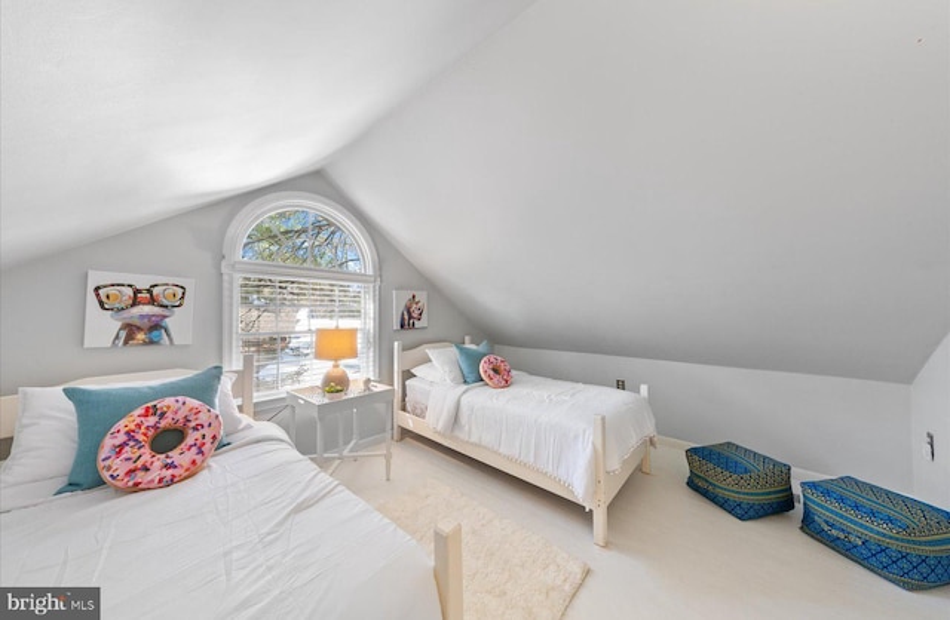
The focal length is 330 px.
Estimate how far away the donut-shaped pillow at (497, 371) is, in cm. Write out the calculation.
Endpoints: (495, 354), (495, 388)
Actual span: about 31.3 cm
Span in the image = 388 - 354 = 34 px
Depth = focal length * actual span / span in the image = 330 * 31.3 / 34 = 303.8 cm
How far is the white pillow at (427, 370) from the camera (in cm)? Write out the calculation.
Endpoints: (410, 369), (443, 380)
Actual span: about 34.5 cm
Span in the image = sqrt((443 - 410)^2 + (380 - 369)^2) = 35 px
Depth = focal length * actual span / span in the image = 330 * 34.5 / 35 = 325.3 cm
